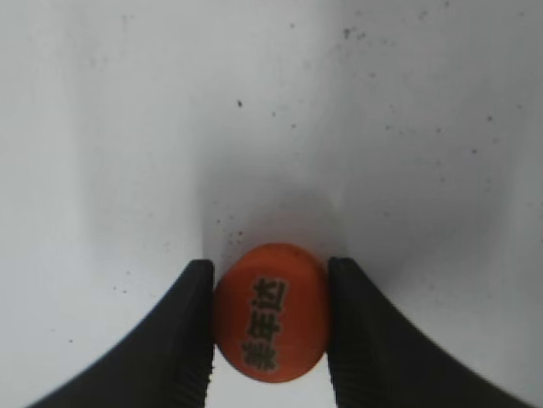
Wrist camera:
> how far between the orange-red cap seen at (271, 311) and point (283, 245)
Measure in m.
0.019 m
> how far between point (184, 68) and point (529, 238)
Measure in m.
0.091 m
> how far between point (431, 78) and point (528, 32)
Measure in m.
0.021 m
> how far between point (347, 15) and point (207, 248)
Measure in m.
0.069 m
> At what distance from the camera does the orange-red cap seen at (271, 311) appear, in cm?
10.7 cm
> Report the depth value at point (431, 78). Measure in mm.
105 mm
